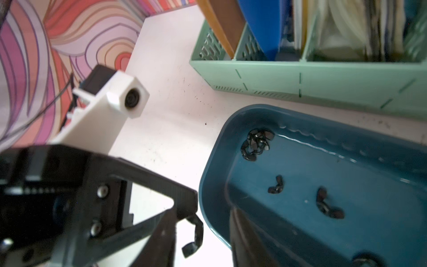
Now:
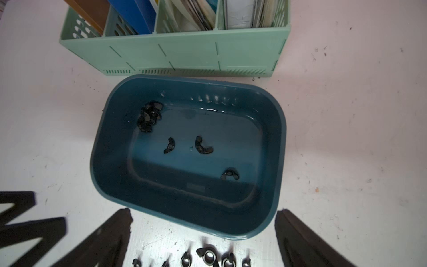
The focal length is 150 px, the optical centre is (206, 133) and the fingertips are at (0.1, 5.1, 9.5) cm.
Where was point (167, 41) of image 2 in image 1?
[318, 70]
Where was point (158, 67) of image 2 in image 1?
[278, 92]
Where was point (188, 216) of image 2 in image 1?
out of view
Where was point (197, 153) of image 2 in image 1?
[316, 210]
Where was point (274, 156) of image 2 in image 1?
out of view
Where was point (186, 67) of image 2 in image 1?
[320, 97]
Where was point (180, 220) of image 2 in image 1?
out of view
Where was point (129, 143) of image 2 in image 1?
[230, 167]
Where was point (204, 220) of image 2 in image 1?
out of view
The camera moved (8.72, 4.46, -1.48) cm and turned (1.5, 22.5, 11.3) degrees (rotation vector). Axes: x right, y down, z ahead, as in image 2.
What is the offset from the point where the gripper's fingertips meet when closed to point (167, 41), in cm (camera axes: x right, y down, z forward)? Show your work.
Match in image 1: (318, 70)
Lens distortion: small
Without the rotation = (318, 70) rotated by (-1.5, -22.5, -11.3) degrees = (233, 72)
Disparity in x = 233 - 167 = 66 px
Pixels from centre = 233 - 206 = 27 px
Depth = (focal length · move right - pixels from centre · move ahead) / disparity = (150 · 8.72 - 27 · (-1.48)) / 66 = (1308 - (-39.96)) / 66 = 1347.96 / 66 = 20.4 cm
Right of the camera ≈ -5.3 cm
Down from the camera ≈ -11.7 cm
From the fingertips = (right, down, depth) - fingertips = (-5.3, -11.7, 20.4) - (0.1, 5.1, 9.5) = (-5.4, -16.8, 10.9) cm
Between the fingers? no
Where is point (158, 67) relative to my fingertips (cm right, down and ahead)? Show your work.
Match in image 1: (278, 92)
Lens distortion: small
Without the rotation = (278, 92) rotated by (-1.5, -22.5, -11.3) degrees = (206, 93)
Disparity in x = 206 - 158 = 48 px
Pixels from centre = 206 - 206 = 0 px
Depth = (focal length · move right - pixels from centre · move ahead) / disparity = (150 · 8.72 - 0 · (-1.48)) / 48 = (1308 - 0) / 48 = 1308 / 48 = 27.2 cm
Right of the camera ≈ -8.8 cm
Down from the camera ≈ -11.2 cm
From the fingertips = (right, down, depth) - fingertips = (-8.8, -11.2, 27.2) - (0.1, 5.1, 9.5) = (-8.9, -16.3, 17.7) cm
Between the fingers? no
